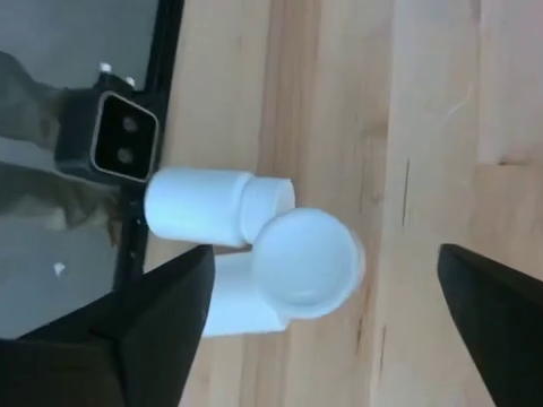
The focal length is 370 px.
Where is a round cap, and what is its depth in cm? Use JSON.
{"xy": [309, 258], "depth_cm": 13.2}
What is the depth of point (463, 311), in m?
0.09
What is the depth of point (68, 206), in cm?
24.8
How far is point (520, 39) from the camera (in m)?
0.19
